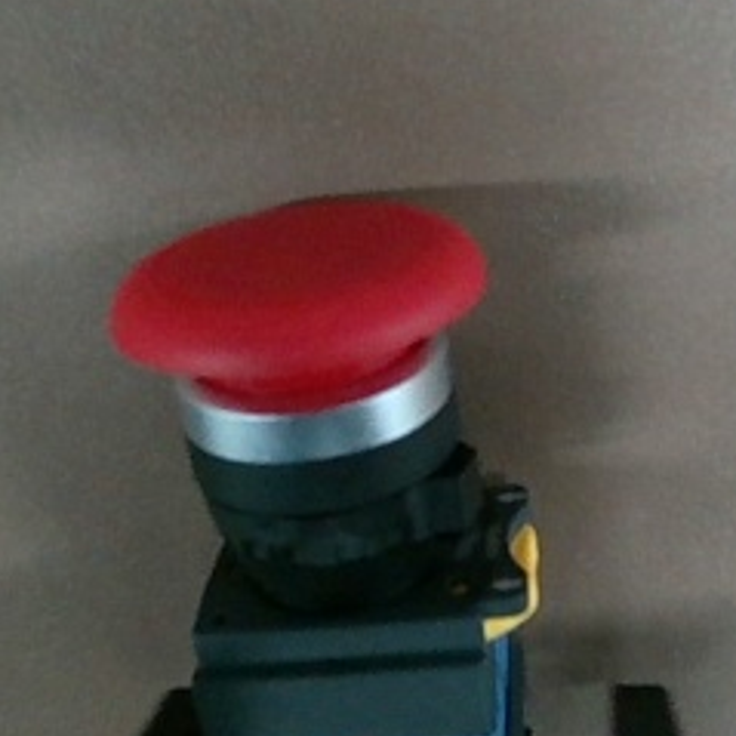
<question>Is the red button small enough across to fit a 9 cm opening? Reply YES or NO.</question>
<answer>YES</answer>
